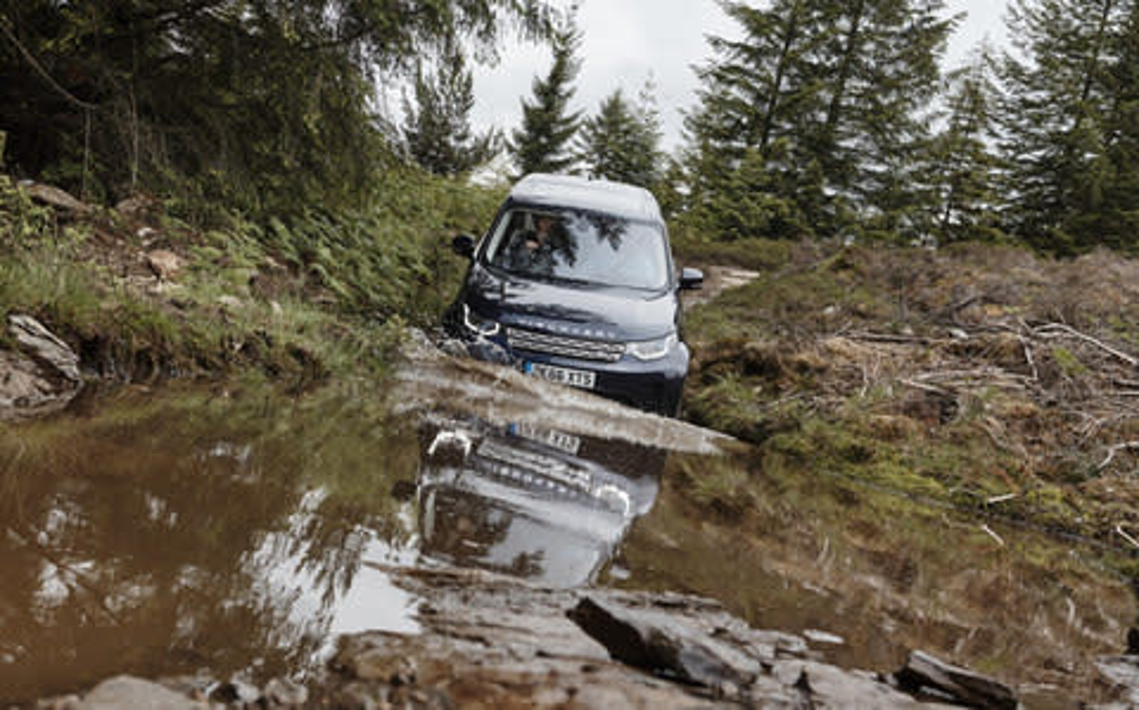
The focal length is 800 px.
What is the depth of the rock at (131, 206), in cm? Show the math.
Edge pixels: (114, 212), (154, 201)
Real size ≈ 38.6 cm
Apparent size = √((154 − 114)² + (212 − 201)²) = 41 px
Depth = focal length × real size / apparent size = 800 × 38.6 / 41 = 753.2 cm
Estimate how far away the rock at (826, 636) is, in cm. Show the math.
Edge pixels: (801, 633), (844, 640)
Real size ≈ 14.9 cm
Apparent size = √((844 − 801)² + (640 − 633)²) = 44 px
Depth = focal length × real size / apparent size = 800 × 14.9 / 44 = 270.9 cm
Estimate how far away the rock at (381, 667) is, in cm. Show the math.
Edge pixels: (354, 667), (416, 670)
Real size ≈ 14.3 cm
Apparent size = √((416 − 354)² + (670 − 667)²) = 62 px
Depth = focal length × real size / apparent size = 800 × 14.3 / 62 = 184.5 cm
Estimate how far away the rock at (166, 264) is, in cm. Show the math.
Edge pixels: (145, 262), (183, 262)
Real size ≈ 31.5 cm
Apparent size = 183 − 145 = 38 px
Depth = focal length × real size / apparent size = 800 × 31.5 / 38 = 663.2 cm
